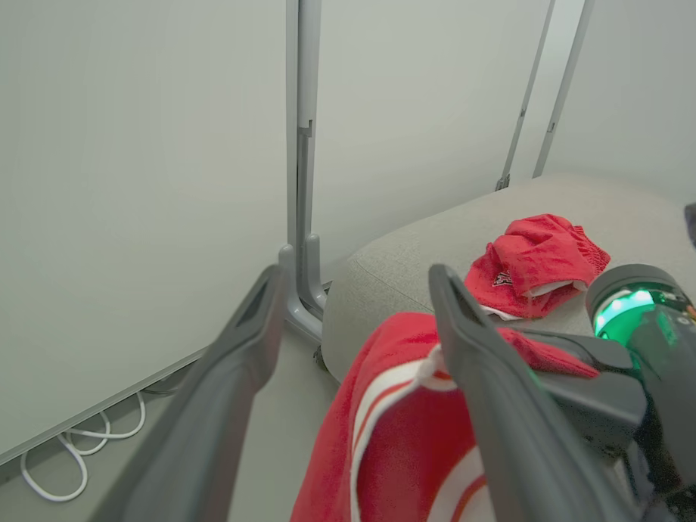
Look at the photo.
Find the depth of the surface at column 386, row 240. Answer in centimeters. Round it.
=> 64 cm
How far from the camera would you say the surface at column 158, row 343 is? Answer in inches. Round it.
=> 27 in
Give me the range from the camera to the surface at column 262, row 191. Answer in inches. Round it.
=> 28 in
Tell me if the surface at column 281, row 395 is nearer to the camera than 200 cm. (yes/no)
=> yes
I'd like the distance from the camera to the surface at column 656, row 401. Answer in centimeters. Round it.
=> 10 cm
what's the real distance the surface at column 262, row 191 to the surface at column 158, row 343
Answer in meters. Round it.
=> 0.34 m
